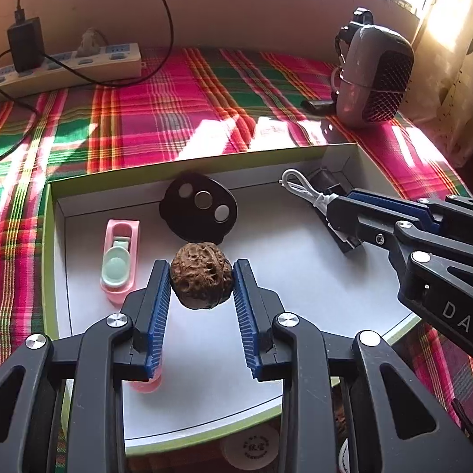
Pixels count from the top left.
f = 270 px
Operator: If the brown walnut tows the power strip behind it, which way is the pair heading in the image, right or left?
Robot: Right.
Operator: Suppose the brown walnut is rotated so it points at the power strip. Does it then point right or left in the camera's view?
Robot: Left.
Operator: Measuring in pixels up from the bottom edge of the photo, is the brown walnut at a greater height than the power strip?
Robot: No.
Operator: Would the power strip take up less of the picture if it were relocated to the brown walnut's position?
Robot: No.
